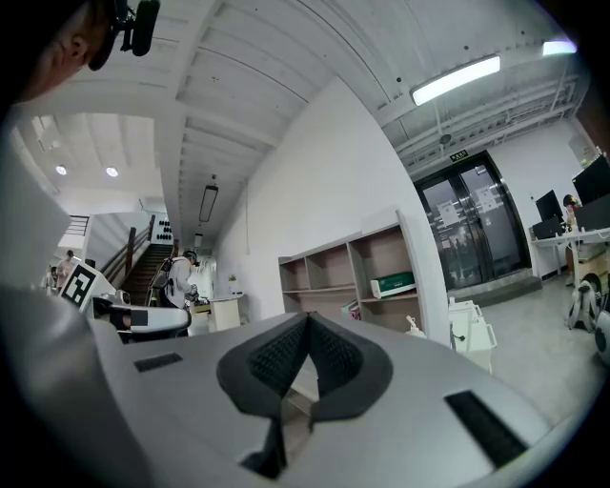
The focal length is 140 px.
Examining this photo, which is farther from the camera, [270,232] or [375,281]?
[270,232]

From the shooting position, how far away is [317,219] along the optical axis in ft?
3.26

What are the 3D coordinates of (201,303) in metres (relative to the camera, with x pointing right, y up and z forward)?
(-1.646, -0.942, 1.855)

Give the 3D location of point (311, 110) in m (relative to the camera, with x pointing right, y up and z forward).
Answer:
(0.036, 1.339, 1.152)

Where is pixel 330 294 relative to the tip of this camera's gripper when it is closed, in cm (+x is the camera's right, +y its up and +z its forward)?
(14.6, -26.8, 75.0)

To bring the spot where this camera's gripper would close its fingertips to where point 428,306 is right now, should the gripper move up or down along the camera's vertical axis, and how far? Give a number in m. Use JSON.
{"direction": "down", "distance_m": 0.212}

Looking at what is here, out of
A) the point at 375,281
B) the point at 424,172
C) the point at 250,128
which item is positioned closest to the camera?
the point at 375,281

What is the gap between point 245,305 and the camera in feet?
6.59

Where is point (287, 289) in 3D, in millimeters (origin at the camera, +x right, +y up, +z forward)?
(-153, -349, 1055)

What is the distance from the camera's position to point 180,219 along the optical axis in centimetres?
288.0

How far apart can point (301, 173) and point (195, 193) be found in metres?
2.45

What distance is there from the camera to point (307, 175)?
1110 millimetres

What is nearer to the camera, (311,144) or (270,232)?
(311,144)

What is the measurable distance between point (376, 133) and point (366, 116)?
0.18 meters

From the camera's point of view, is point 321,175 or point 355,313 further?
point 321,175

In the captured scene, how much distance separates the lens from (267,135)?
4.635 ft

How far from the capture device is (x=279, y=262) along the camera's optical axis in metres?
1.08

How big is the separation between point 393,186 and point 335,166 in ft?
1.41

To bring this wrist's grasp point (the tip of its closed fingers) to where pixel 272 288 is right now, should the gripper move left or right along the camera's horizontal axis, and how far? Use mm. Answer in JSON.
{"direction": "left", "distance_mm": 355}

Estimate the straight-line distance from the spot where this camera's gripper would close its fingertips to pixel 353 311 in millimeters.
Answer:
552

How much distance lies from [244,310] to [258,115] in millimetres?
2645

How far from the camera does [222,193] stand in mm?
2533

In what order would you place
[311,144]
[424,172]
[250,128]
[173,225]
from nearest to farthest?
[311,144] < [250,128] < [424,172] < [173,225]

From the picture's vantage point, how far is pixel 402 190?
58.9cm

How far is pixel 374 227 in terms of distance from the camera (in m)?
0.66

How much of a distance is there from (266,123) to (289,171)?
795 millimetres

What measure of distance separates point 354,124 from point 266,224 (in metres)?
1.26
